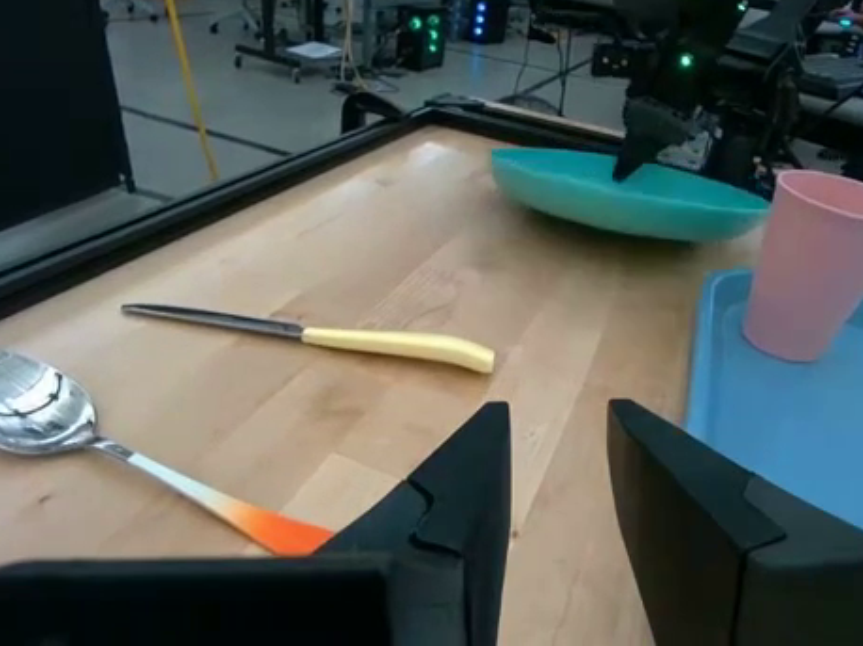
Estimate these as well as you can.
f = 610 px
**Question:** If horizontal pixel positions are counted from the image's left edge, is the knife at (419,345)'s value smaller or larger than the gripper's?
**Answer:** Smaller

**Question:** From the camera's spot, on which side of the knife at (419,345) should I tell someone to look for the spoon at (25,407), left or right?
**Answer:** Left

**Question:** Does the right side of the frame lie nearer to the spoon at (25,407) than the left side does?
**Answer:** No

